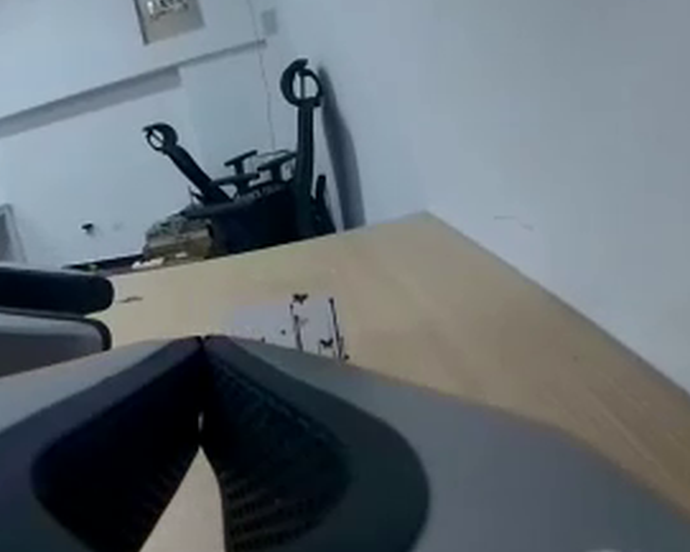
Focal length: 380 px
In this image, the depth of point [189, 186] is roughly 8.4 feet.
Comparing point [52, 136] with point [373, 189], the object at greater depth is point [52, 136].
Between point [255, 110] and point [120, 311], the one lying at greater depth is point [255, 110].
Relative to the camera, point [62, 189] sits at a depth of 7.7 feet.
The z-distance from the camera to point [245, 110] is 7.7 feet.
As the crow flies, point [245, 110] to point [189, 186] is 2.3 feet.
Point [120, 311] lies at a distance from point [62, 189] of about 8.4 feet.
